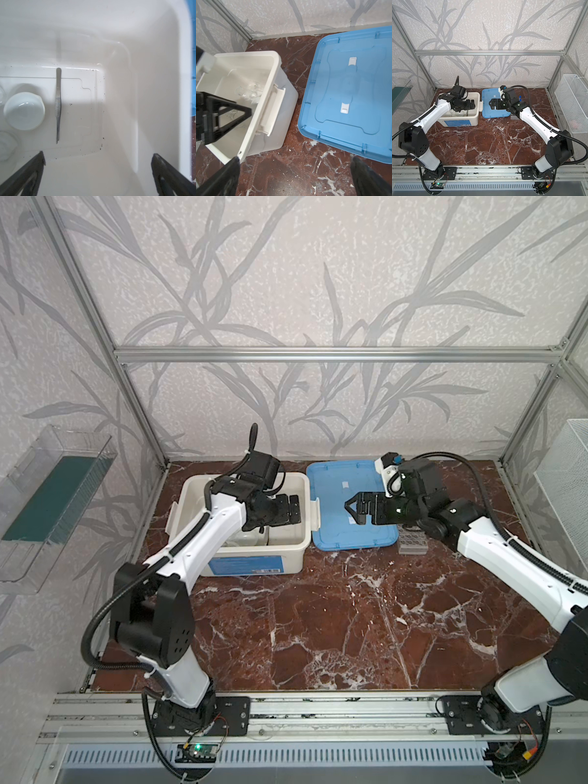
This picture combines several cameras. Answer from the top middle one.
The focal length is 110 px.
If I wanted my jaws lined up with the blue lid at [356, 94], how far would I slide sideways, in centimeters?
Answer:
right: 17.3 centimeters
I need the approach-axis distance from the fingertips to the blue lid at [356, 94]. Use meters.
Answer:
0.207 meters
